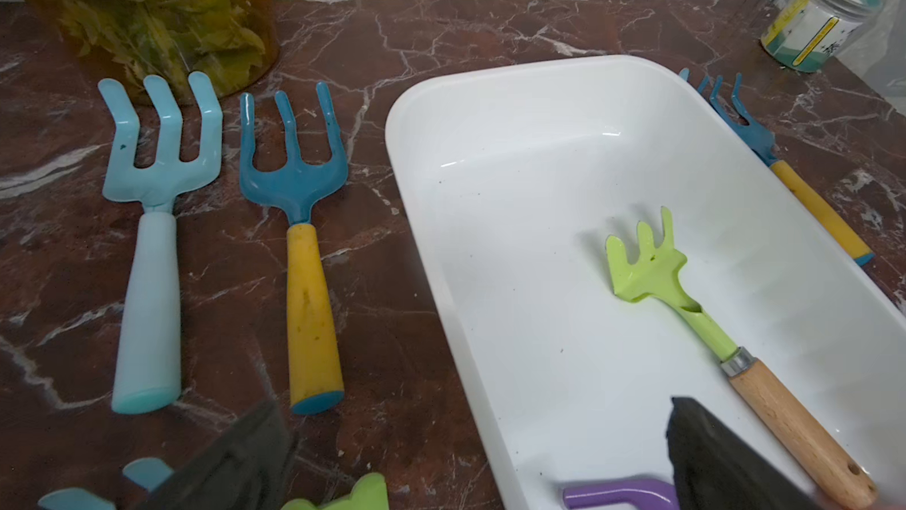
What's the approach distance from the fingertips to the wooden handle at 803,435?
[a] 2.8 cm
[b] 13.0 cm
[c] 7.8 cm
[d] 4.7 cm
[c] 7.8 cm
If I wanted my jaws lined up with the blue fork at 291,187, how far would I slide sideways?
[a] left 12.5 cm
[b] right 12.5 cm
[a] left 12.5 cm
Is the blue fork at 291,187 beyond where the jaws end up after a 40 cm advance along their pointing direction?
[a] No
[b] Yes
[a] No
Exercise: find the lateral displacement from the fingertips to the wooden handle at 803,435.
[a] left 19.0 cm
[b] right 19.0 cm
[b] right 19.0 cm
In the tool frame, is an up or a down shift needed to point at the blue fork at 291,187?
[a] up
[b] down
[b] down
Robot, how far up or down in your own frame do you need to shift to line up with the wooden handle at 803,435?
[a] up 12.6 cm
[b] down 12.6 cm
[b] down 12.6 cm
